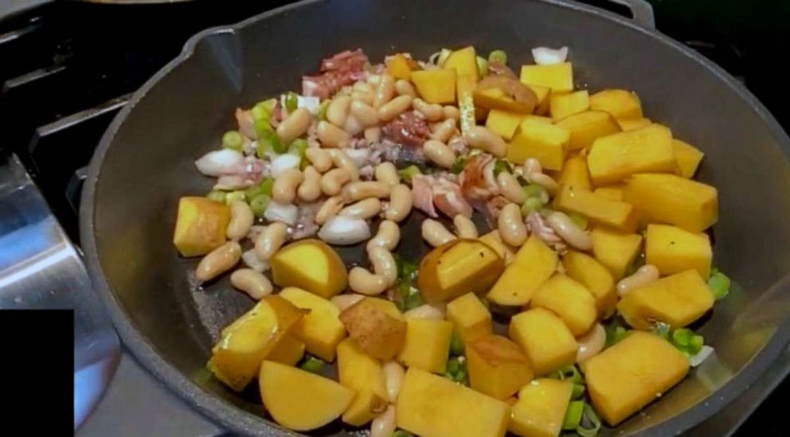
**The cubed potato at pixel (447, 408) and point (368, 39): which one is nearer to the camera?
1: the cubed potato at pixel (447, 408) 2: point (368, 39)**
1

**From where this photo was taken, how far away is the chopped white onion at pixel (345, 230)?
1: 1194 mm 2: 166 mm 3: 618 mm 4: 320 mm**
3

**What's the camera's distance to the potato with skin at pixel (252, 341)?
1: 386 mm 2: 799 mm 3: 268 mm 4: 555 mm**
4

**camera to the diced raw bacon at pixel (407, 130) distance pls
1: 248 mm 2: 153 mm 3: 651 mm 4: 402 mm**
3

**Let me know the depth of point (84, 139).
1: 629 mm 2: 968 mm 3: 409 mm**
1

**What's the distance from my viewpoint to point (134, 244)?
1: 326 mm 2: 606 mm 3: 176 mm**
2

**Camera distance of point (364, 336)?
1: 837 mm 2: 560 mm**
2

